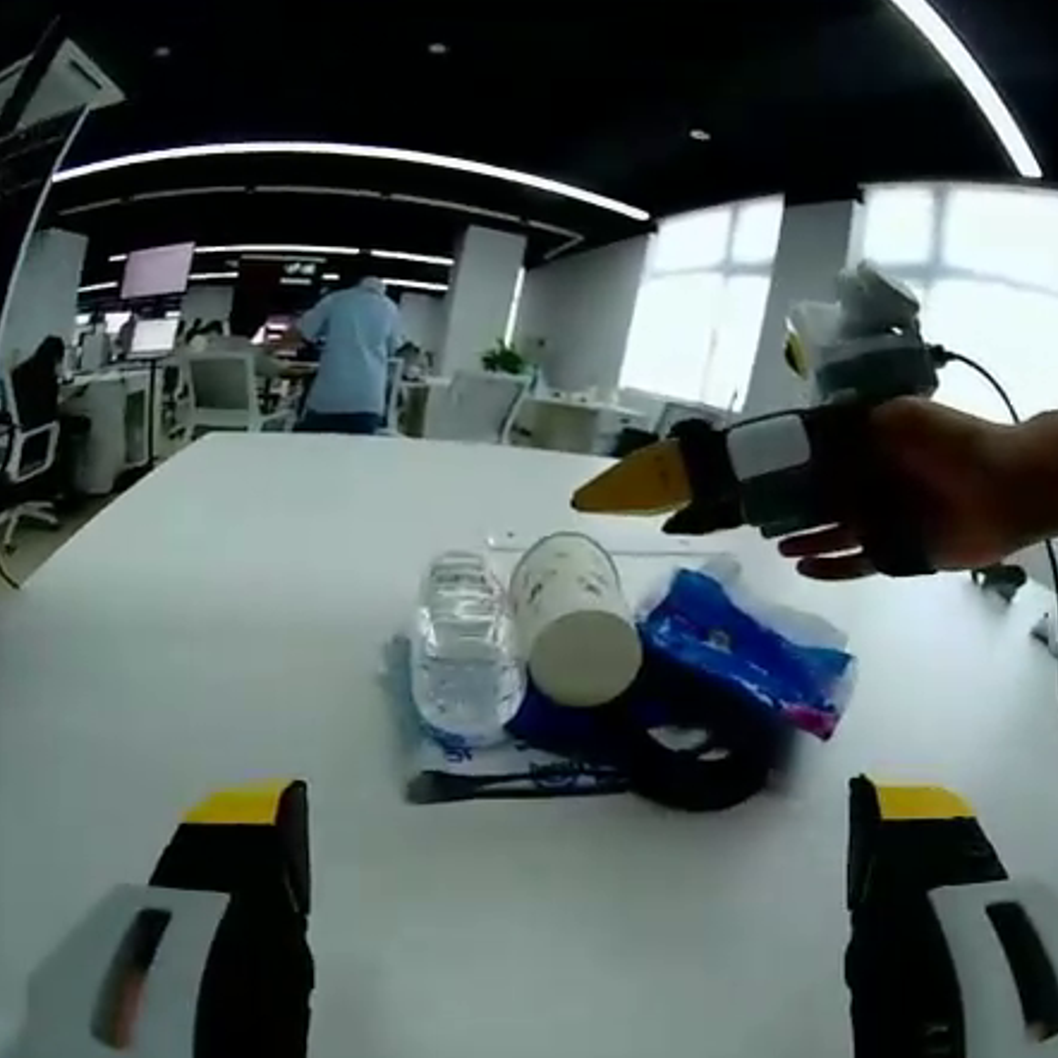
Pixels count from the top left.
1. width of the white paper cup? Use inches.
2.1
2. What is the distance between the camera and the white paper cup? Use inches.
8.7
